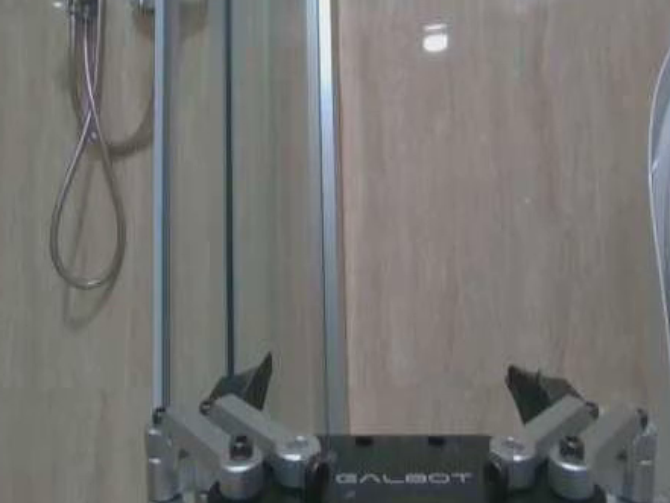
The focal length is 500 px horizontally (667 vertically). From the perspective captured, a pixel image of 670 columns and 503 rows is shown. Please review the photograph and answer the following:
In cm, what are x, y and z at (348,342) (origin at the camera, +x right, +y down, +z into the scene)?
(2.3, 11.7, 87.1)

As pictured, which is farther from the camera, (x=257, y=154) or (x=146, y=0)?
(x=146, y=0)

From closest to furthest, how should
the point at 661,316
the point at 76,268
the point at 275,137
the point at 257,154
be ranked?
1. the point at 661,316
2. the point at 257,154
3. the point at 275,137
4. the point at 76,268

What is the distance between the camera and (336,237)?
0.868 meters

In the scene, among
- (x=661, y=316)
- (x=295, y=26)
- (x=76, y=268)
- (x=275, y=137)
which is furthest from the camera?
(x=76, y=268)

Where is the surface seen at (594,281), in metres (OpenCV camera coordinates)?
(0.433, 0.038, 0.800)

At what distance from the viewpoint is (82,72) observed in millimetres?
982

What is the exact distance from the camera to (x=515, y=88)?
84.9 cm

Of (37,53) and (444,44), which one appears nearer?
(444,44)

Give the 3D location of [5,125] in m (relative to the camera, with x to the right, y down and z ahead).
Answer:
(-0.663, -0.193, 1.038)

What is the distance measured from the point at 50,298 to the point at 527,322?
34.68 inches

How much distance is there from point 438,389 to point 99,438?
61.4cm

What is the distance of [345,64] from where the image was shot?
0.924 m

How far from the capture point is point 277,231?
2.279ft

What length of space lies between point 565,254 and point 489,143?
0.193 m

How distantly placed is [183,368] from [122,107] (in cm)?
66.4

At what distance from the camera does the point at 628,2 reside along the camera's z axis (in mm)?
810

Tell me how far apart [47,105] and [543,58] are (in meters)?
0.954

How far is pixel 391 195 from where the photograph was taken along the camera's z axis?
884 millimetres

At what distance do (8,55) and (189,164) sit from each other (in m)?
0.812

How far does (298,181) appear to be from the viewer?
803mm

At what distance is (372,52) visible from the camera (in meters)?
0.914

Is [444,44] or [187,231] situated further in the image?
[444,44]
